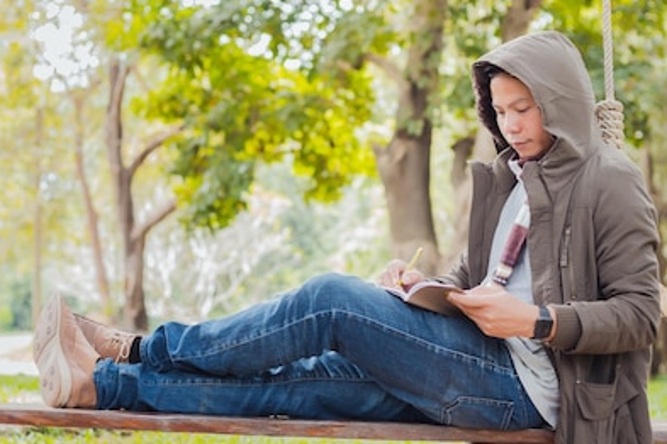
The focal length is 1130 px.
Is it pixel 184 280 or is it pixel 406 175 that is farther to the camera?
pixel 184 280

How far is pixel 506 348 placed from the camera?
88.8 inches

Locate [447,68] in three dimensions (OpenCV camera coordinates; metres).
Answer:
(1.36, -1.84, 13.63)

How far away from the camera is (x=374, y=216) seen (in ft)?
66.5

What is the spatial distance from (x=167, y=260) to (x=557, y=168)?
17414 millimetres

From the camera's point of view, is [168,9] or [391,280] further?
[168,9]

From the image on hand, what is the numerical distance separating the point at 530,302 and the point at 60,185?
15.1 meters

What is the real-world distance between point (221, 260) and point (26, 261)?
10.9 ft

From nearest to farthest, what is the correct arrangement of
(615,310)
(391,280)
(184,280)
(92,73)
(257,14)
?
(615,310), (391,280), (257,14), (92,73), (184,280)

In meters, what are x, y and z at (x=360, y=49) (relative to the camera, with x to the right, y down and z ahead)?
(0.19, -1.22, 8.00)

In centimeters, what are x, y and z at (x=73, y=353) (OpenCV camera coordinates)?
(-52, 27, 227)

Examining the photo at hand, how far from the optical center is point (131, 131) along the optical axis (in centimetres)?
1480

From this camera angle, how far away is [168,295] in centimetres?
1924

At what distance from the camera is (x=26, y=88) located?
1300cm

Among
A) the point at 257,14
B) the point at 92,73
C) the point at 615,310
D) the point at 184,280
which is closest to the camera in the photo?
the point at 615,310

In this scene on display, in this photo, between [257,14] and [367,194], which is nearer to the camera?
[257,14]

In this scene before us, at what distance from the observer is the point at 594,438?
7.03 ft

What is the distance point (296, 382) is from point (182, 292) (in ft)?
57.4

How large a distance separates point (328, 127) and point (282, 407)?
730 centimetres

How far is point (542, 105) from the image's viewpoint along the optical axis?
7.18ft

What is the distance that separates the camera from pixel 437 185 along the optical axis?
17.6m

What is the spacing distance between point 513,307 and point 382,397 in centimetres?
40

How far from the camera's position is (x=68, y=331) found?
228cm
